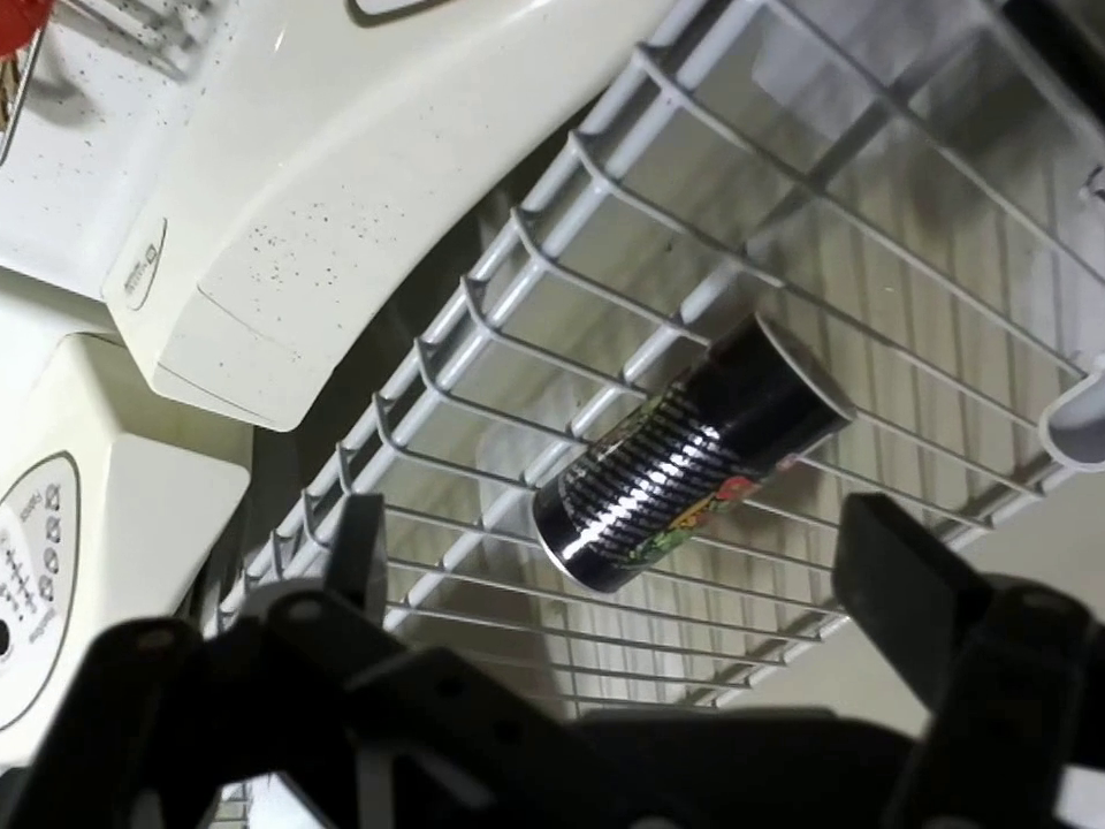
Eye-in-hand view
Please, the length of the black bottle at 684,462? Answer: around 0.094 metres
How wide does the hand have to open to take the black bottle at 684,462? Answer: around 0.037 metres
